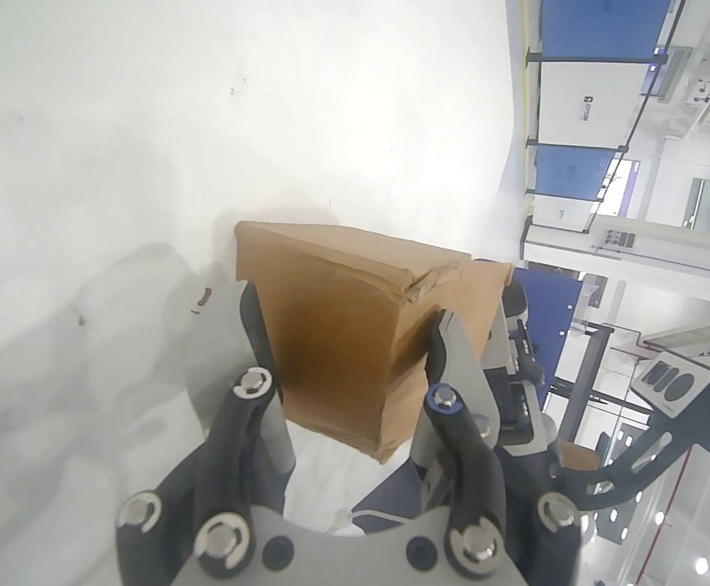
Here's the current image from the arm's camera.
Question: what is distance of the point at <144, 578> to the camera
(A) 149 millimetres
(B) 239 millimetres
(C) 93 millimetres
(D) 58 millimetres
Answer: D

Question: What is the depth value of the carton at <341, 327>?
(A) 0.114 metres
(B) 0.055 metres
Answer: A

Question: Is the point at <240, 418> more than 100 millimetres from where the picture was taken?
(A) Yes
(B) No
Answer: B

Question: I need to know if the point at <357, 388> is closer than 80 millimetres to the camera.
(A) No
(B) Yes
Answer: A

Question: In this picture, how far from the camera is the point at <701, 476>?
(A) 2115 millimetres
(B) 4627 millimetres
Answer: B

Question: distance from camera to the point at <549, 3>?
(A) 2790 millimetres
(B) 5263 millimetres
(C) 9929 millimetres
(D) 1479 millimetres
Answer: A

